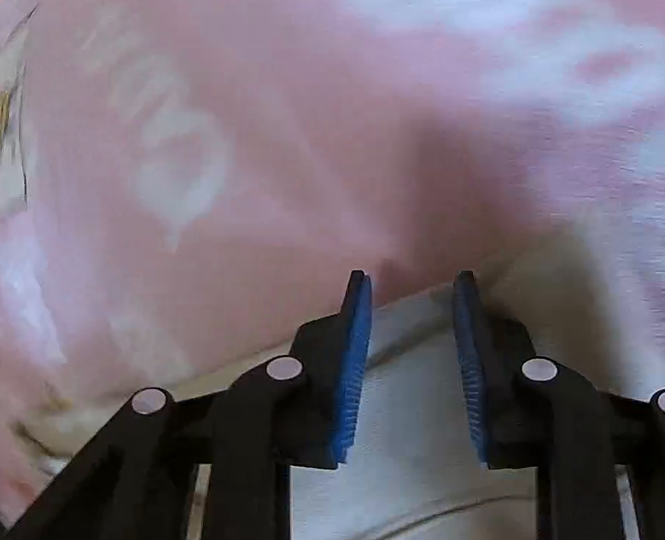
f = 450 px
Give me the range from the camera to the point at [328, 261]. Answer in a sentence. The point at [328, 261] is at a depth of 145 millimeters.
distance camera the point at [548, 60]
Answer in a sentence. The point at [548, 60] sits 100 millimeters from the camera.
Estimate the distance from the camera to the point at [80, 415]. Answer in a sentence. The point at [80, 415] lies at roughly 278 millimeters from the camera.
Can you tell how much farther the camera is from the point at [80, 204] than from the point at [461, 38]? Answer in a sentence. Behind the point at [461, 38], at a greater camera distance, sits the point at [80, 204], by 122 millimeters.
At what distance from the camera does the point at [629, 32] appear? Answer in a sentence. The distance between the lens and the point at [629, 32] is 86 millimeters.
